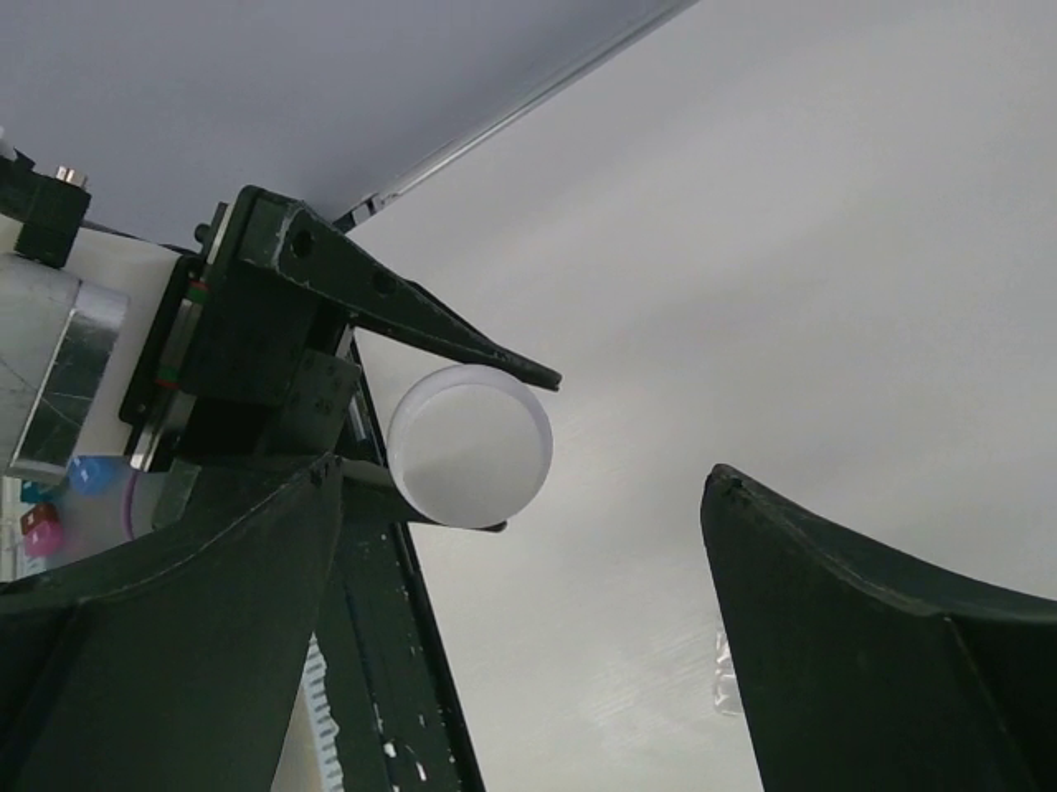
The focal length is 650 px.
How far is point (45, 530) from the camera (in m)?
0.75
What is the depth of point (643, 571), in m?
0.50
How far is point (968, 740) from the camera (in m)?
0.06
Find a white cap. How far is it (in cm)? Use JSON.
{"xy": [471, 441], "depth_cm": 17.3}
